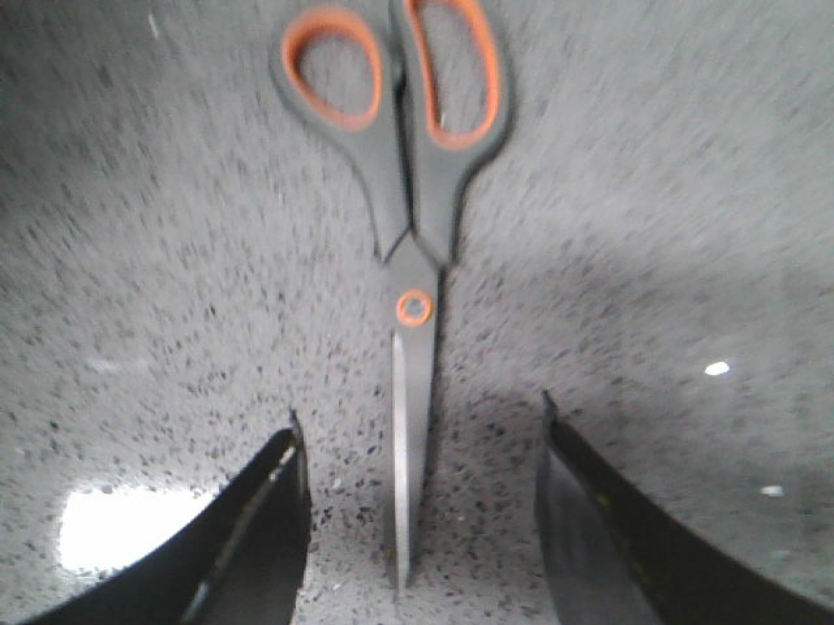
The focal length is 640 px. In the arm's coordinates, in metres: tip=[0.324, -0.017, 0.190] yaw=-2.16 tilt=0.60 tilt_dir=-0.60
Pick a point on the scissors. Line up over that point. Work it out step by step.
Scissors: at (415, 192)
Spot straight below the gripper: (423, 466)
Gap right in the picture ~ -0.001 m
Gap up in the picture ~ 0.084 m
Picture right, in the arm's axes = (cos(yaw), sin(yaw)) = (cos(-2.16), sin(-2.16)) = (-0.556, -0.831)
Picture up, in the arm's axes = (-sin(yaw), cos(yaw)) = (0.831, -0.556)
Move = gap right * picture right + gap up * picture up = -0.001 * (-0.556, -0.831) + 0.084 * (0.831, -0.556) = (0.070, -0.046) m
Goal = tip + move = (0.324, -0.017) + (0.070, -0.046) = (0.394, -0.063) m
Length of the move = sqrt(0.070**2 + (-0.046)**2) = 0.084 m
Lined up already (within 0.02 m)? 0.084 >= 0.02, so no
